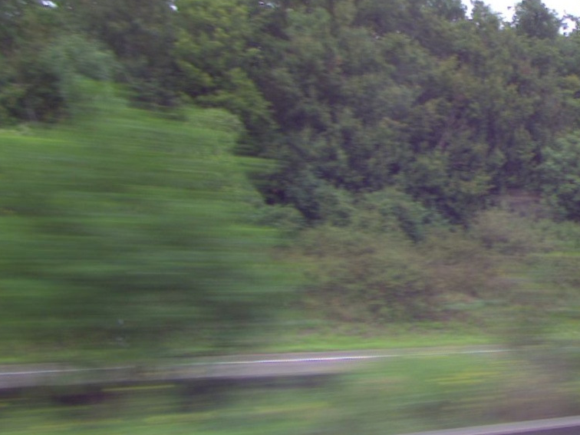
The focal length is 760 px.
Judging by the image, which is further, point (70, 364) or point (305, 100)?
point (305, 100)

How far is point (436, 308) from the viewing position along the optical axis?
4.99 meters

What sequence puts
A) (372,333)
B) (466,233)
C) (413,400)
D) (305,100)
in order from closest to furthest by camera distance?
(413,400)
(372,333)
(466,233)
(305,100)

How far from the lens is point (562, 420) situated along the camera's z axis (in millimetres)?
3345

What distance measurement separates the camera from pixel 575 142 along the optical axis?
38.5 meters

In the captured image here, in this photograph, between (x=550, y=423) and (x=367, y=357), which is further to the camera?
(x=367, y=357)

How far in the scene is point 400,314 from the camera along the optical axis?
15.0ft

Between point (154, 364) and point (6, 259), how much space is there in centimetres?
91

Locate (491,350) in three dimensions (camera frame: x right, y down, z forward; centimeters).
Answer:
(134, 85, 488)

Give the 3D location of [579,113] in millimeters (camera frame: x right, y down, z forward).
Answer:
(18750, -6591, 47051)

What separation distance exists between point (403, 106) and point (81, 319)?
34782 millimetres

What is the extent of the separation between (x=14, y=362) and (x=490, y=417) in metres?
2.49

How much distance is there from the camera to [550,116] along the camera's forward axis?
155 ft

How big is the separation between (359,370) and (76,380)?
1.57 m

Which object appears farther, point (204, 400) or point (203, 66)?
point (203, 66)

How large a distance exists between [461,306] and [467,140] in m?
36.1

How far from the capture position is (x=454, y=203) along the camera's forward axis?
36821 millimetres

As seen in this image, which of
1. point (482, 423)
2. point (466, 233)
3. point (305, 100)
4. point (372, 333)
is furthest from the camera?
point (305, 100)

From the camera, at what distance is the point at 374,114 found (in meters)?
37.7

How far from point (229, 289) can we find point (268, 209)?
1.50 feet

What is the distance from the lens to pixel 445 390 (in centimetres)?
409

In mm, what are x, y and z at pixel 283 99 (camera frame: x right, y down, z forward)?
(-175, -5799, 40129)

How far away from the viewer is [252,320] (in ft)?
13.9
